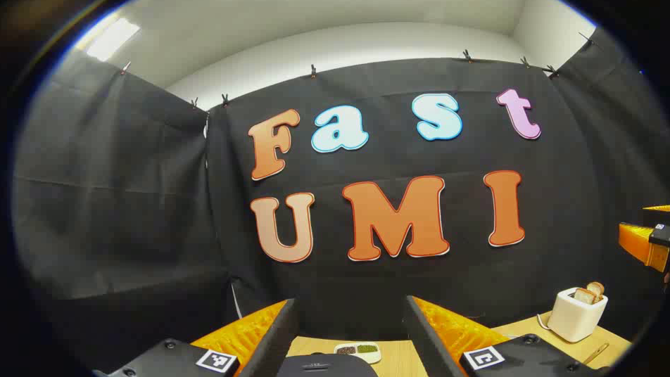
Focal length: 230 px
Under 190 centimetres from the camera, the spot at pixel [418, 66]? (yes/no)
Yes.
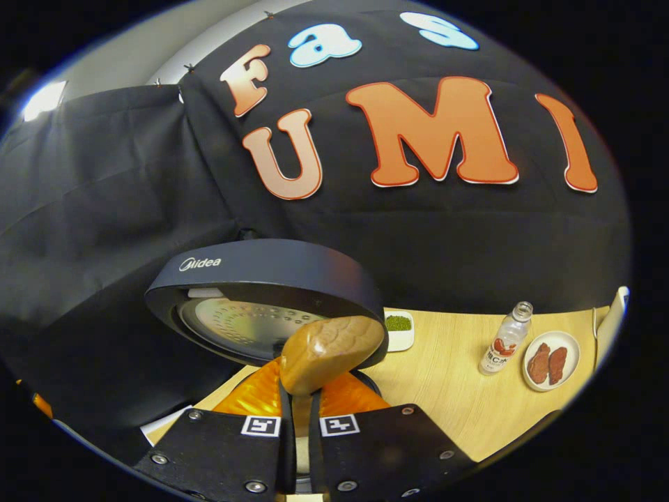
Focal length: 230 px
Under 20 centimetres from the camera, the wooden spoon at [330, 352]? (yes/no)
Yes.
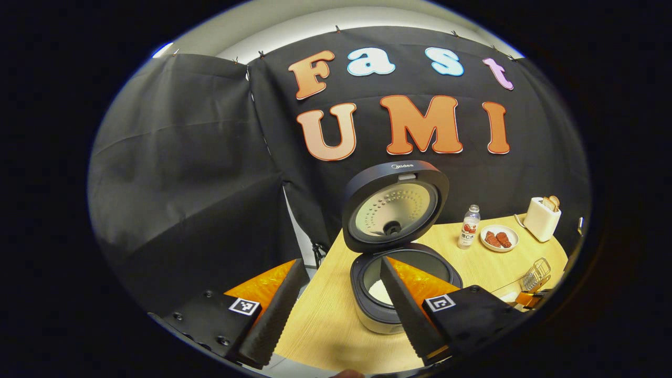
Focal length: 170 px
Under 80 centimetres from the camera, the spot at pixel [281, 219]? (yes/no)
No.
